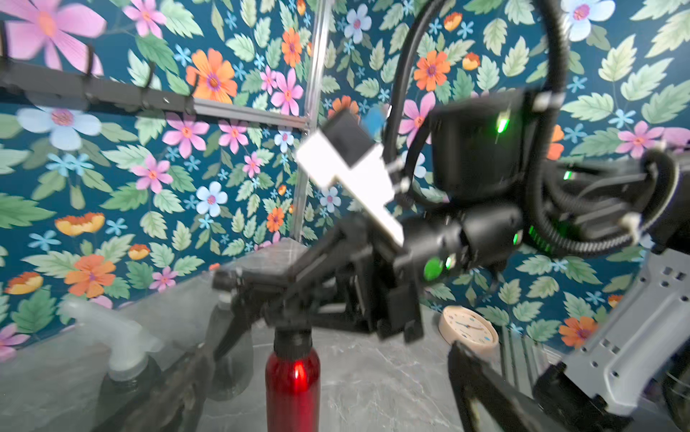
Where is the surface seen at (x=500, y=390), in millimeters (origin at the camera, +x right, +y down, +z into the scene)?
(46, 45, 67)

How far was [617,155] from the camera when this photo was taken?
1.574 feet

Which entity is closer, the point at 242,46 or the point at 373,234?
the point at 373,234

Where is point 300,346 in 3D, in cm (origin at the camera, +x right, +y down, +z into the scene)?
(-2.6, 9.5, 19.0)

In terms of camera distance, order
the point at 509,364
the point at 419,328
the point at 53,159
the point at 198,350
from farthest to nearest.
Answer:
the point at 509,364
the point at 53,159
the point at 419,328
the point at 198,350

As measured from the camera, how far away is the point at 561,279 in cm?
58.3

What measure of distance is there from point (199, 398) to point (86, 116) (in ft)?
1.751

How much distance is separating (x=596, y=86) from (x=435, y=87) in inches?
11.84

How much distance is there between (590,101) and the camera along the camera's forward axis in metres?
0.480

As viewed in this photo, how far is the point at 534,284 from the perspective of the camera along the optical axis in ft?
2.010

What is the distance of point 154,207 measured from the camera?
21.02 inches

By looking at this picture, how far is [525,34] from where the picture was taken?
0.504 m

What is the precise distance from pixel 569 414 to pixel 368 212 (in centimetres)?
41.7

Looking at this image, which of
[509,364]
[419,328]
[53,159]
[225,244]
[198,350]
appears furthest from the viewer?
[225,244]

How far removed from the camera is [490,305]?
2.216 feet

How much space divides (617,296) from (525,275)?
0.541ft

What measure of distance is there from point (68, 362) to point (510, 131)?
648mm

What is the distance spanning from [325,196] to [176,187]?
17.98 inches

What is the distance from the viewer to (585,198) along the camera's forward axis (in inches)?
6.96

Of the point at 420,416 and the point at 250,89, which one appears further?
the point at 250,89

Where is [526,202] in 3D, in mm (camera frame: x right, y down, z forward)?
(139, -10, 174)

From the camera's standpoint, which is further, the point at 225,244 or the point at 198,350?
the point at 225,244

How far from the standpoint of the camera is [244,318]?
0.177 m
